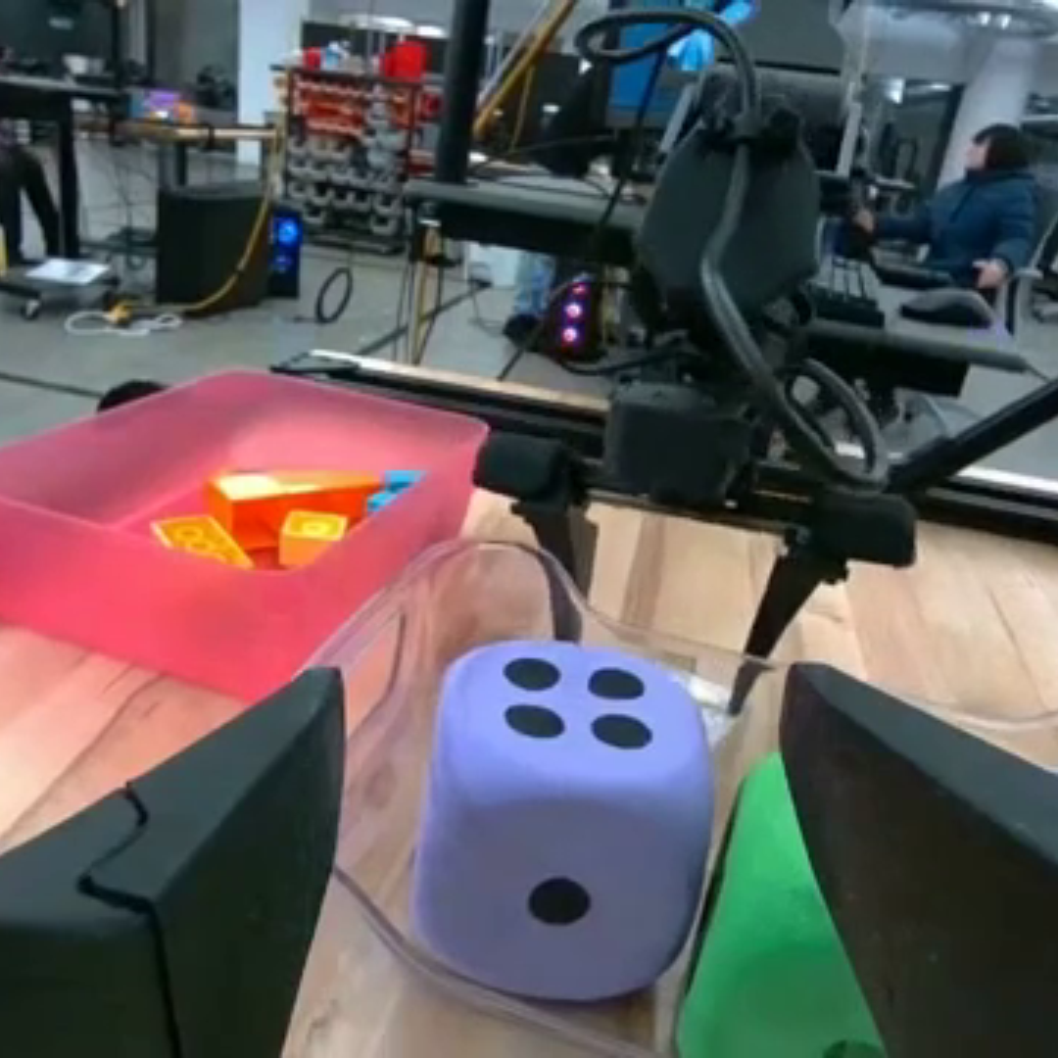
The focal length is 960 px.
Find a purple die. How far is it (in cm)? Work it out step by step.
Location: (562, 815)
Edges: (535, 997), (596, 643)
Apparent size = sqrt((596 - 535)^2 + (997 - 643)^2) = 359 px
Physical size: about 10.7 cm
Depth = focal length * physical size / apparent size = 960 * 10.7 / 359 = 28.6 cm
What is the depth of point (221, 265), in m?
4.61
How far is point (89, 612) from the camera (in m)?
0.41
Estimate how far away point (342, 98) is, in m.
4.49
